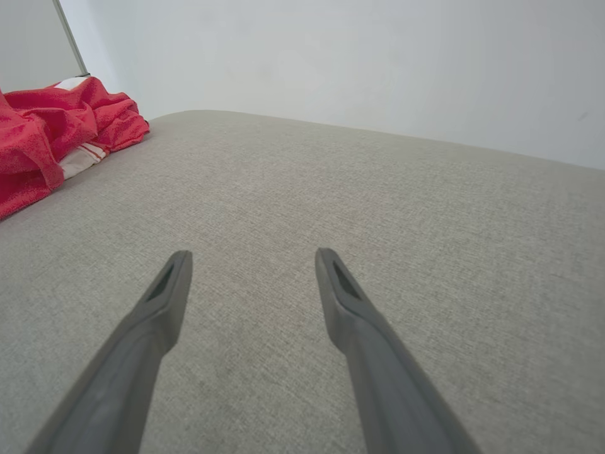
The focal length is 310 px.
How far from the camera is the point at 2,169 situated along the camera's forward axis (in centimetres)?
24.6

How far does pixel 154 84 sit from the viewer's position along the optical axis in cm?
83.4

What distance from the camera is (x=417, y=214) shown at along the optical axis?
20.0 centimetres

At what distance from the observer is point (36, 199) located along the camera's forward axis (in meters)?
0.270

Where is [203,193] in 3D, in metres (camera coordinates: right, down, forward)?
(-0.079, -0.027, 0.242)

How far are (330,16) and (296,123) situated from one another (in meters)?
0.260

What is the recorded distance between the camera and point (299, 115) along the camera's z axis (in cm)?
62.9

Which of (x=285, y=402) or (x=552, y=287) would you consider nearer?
(x=285, y=402)

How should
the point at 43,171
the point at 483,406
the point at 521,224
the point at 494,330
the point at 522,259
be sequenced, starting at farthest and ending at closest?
1. the point at 43,171
2. the point at 521,224
3. the point at 522,259
4. the point at 494,330
5. the point at 483,406

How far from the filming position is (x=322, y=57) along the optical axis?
0.553 metres

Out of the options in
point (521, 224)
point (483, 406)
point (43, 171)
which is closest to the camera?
point (483, 406)

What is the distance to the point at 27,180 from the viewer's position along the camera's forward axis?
0.273 meters

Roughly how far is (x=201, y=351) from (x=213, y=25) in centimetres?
70.4

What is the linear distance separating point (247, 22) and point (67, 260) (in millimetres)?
576

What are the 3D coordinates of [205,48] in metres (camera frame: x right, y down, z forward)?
(-0.212, -0.389, 0.679)

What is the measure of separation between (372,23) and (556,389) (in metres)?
0.519

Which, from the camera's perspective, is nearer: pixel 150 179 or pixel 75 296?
pixel 75 296

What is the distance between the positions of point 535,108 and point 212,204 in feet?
1.423

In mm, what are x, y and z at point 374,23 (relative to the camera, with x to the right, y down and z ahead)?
(104, -298, 487)

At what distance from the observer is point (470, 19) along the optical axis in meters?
0.424

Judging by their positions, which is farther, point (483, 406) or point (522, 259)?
point (522, 259)

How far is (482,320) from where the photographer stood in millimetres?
136

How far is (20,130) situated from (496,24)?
0.542 meters
